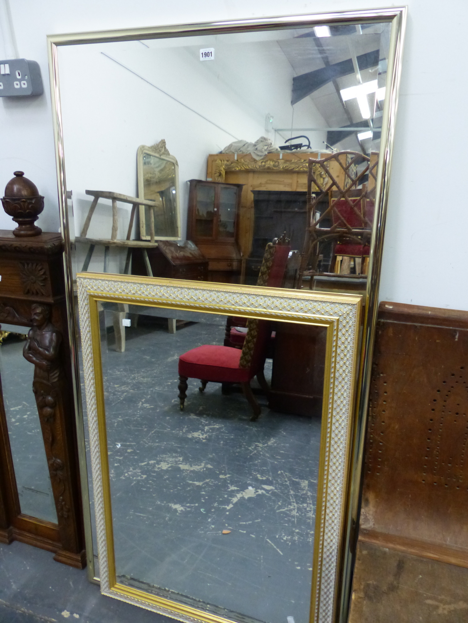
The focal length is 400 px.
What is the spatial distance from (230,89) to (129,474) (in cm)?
121

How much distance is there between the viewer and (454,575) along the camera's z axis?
99 centimetres

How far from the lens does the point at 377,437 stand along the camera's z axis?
1.12m

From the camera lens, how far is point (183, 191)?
112 cm

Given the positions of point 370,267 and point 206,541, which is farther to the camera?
point 206,541

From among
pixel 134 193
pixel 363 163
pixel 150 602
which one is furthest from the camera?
pixel 150 602

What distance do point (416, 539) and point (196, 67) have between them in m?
1.37

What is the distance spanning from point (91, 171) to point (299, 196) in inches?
23.9

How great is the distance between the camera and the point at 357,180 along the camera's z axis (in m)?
0.97

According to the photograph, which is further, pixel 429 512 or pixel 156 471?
pixel 156 471

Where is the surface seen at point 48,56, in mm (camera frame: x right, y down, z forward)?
(-516, -712, 1127)

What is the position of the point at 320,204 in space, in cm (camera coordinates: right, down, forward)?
(21, -27, 101)

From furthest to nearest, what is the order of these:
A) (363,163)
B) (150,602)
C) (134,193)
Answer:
(150,602), (134,193), (363,163)

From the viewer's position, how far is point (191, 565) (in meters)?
1.34

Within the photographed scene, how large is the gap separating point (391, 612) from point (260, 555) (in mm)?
456

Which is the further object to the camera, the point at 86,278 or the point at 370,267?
the point at 86,278

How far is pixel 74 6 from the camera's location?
1.13 metres

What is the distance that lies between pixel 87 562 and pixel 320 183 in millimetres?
1507

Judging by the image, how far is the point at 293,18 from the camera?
3.05ft

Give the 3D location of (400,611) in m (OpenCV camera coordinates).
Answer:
(0.37, 0.66, 0.89)

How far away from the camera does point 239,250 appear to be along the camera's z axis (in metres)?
1.09

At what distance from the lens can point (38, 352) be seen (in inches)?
51.9

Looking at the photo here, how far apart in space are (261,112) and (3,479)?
1.61 metres
